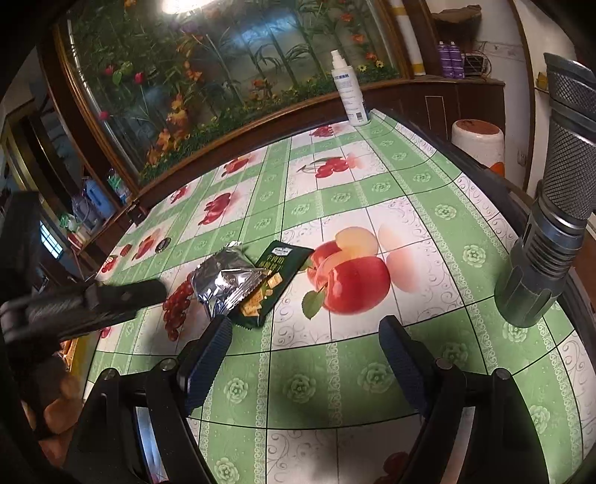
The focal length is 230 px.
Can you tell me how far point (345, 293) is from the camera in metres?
0.17

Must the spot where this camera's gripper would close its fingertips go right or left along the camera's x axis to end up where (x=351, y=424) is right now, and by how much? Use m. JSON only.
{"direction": "right", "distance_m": 0.026}

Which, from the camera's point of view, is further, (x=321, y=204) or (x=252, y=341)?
(x=321, y=204)

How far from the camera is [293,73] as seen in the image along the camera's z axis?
3.008ft

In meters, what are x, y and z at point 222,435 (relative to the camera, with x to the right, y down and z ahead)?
(-0.058, 0.128, 0.119)

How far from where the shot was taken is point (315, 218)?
0.25 m

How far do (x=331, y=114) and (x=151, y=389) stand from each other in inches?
48.55

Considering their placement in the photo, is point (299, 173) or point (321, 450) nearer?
point (321, 450)

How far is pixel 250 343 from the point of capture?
169 millimetres

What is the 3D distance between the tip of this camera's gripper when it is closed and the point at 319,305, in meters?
0.04

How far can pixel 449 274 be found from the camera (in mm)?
145

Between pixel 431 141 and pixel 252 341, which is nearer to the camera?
pixel 252 341

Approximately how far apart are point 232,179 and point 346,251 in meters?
0.35

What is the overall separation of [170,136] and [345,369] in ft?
4.69

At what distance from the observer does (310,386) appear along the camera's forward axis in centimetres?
13.0

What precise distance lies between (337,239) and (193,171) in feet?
4.14

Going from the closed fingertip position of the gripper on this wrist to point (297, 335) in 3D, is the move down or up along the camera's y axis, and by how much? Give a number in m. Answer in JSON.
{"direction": "down", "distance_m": 0.021}

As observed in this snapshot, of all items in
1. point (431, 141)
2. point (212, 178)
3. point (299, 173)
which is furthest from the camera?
point (212, 178)

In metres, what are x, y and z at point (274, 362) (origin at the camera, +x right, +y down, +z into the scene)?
(-0.021, 0.075, 0.151)

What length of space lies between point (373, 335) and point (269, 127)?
1.17 m

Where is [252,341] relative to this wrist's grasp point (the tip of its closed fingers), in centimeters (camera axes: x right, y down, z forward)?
(-4.2, 3.1, 4.0)

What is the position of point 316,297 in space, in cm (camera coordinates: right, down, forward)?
(0.9, 3.2, 17.7)

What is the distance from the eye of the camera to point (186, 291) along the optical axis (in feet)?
0.80

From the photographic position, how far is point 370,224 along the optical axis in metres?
0.21

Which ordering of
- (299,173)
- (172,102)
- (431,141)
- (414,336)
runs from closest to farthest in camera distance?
(414,336), (431,141), (299,173), (172,102)

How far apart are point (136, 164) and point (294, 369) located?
1.66m

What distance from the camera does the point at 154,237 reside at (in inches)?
16.66
